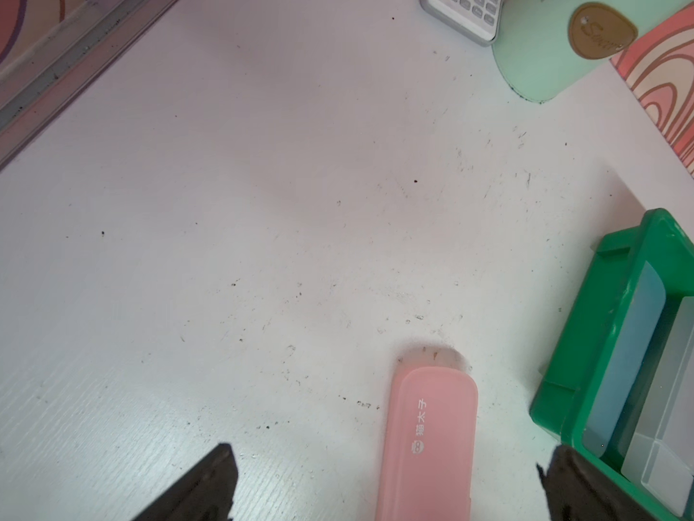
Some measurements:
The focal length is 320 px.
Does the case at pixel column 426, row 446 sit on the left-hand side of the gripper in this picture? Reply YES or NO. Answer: NO.
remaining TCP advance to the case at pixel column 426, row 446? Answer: 0.122 m.
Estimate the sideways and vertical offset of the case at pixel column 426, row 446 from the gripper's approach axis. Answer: 0.031 m right; 0.152 m down.
